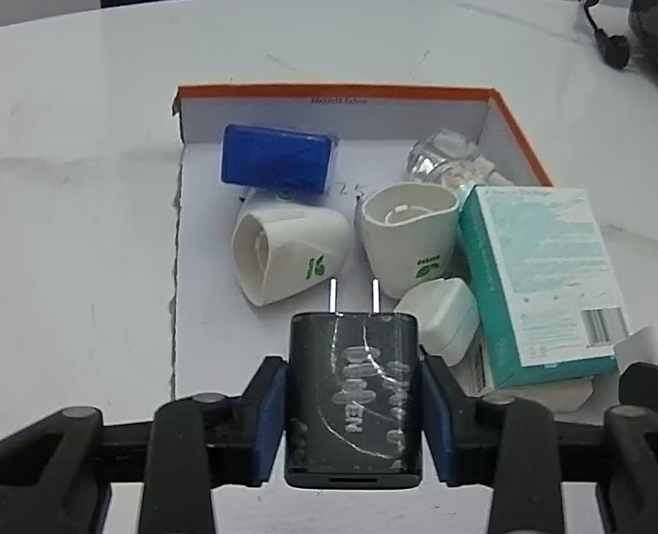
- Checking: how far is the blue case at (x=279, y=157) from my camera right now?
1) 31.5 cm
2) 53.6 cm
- 1
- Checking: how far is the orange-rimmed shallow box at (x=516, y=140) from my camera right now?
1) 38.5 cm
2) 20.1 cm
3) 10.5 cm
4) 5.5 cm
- 1
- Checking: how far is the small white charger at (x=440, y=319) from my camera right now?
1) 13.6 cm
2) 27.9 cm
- 2
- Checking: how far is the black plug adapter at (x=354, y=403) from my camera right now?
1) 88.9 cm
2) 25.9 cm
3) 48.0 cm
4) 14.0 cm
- 4
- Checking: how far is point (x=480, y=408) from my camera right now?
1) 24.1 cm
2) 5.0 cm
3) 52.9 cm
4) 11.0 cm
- 4
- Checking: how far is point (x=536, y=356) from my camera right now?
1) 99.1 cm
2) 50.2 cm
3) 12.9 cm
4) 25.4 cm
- 4
